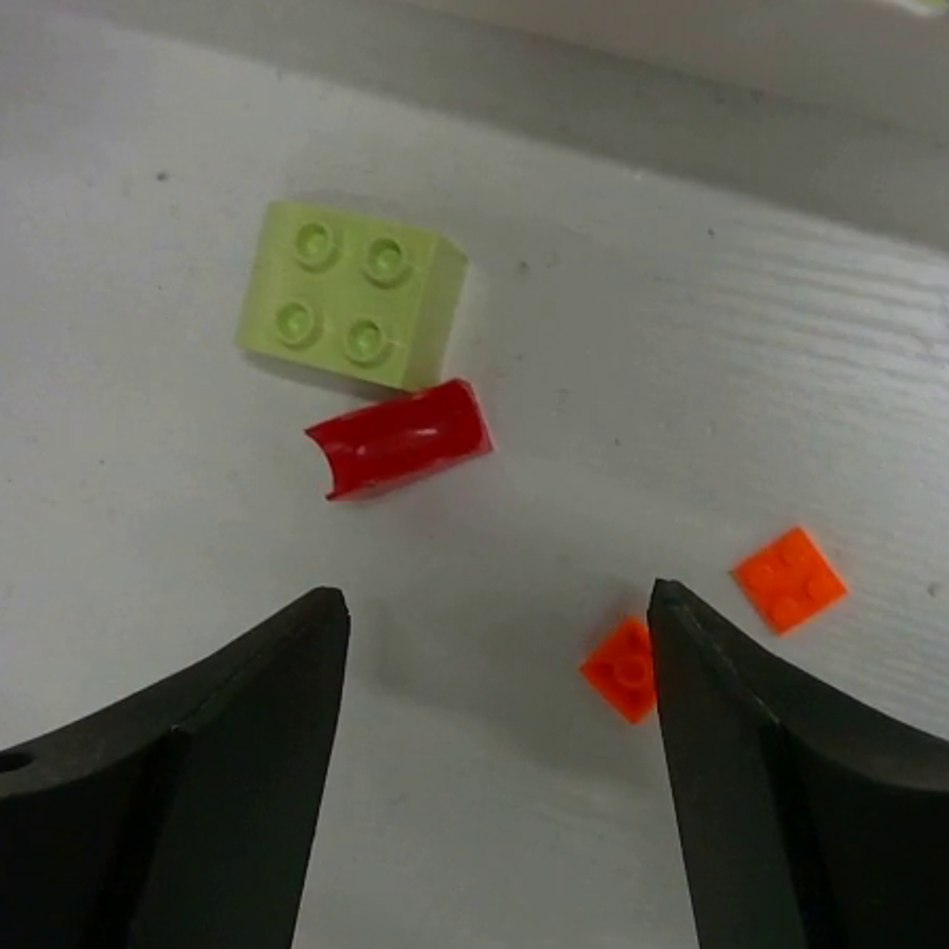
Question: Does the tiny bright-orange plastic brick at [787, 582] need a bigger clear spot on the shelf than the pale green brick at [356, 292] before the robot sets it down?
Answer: No.

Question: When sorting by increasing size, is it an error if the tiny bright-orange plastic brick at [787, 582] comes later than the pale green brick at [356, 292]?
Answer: Yes.

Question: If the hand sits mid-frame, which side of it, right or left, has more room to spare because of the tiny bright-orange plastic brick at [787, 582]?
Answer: Left.

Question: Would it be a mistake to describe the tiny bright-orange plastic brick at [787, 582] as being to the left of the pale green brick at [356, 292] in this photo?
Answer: Yes.

